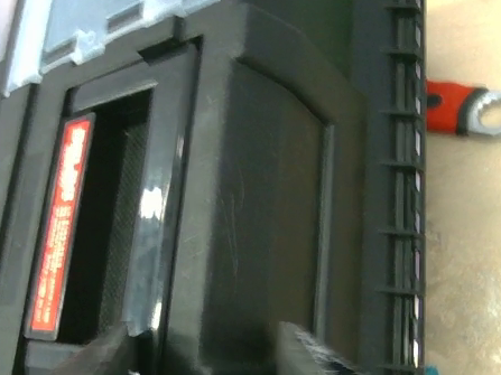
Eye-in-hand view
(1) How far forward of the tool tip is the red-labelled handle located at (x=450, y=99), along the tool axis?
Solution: 20.2 cm
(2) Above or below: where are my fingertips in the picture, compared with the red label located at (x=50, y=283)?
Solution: below
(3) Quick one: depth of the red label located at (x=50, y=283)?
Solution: 18.9 cm
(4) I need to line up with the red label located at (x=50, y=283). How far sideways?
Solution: 6.2 cm to the left
